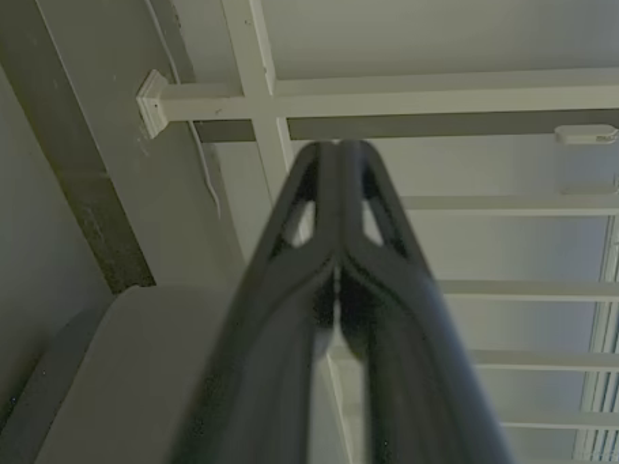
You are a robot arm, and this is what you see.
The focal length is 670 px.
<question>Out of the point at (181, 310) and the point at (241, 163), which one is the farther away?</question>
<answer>The point at (241, 163)</answer>
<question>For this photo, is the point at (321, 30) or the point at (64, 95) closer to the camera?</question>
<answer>The point at (64, 95)</answer>
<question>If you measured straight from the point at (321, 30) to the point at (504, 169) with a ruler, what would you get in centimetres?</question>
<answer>38.5 cm</answer>
